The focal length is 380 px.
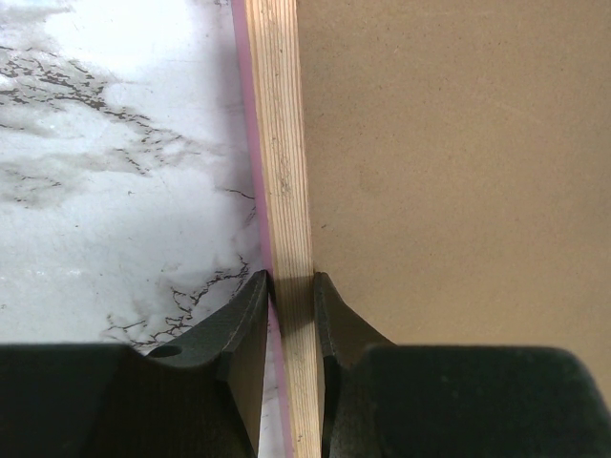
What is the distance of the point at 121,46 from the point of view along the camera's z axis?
0.370 feet

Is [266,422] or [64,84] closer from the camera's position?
[64,84]

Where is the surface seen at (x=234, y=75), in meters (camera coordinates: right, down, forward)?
(-0.025, -0.053, 0.126)

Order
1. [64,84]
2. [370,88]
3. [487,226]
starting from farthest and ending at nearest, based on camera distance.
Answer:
[487,226] > [370,88] > [64,84]

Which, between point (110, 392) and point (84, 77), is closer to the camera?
point (110, 392)

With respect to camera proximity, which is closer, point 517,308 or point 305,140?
point 305,140

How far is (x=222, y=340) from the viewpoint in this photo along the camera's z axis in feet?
0.269

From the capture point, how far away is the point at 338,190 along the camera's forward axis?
14.2 centimetres

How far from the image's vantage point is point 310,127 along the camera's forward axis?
13.0cm

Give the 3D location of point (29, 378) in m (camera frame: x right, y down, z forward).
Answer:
(-0.025, 0.013, 0.033)

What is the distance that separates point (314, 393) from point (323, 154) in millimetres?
100

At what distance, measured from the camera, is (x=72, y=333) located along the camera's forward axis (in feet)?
0.446

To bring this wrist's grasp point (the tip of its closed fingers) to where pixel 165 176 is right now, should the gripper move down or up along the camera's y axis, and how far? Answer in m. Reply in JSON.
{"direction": "up", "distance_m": 0.038}

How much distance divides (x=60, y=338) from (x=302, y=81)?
126 millimetres

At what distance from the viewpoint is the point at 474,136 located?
0.154 meters

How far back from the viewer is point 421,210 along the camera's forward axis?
0.158 m

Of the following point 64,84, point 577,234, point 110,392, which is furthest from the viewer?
point 577,234

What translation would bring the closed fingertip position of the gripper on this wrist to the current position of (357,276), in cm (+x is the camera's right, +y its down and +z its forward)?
(2.7, -0.1, 0.9)

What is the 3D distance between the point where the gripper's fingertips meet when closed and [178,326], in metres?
0.049

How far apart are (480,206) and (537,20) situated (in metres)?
0.076

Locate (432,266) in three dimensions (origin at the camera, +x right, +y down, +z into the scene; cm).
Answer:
(5.7, 1.5, 17.0)

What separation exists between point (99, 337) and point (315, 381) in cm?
8.7

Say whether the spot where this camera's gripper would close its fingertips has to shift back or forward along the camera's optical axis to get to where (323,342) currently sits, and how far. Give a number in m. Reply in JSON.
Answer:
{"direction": "back", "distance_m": 0.067}

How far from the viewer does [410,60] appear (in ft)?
0.440

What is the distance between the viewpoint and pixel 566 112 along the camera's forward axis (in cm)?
16.6

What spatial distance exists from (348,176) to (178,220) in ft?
0.213

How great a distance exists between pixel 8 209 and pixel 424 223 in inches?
5.94
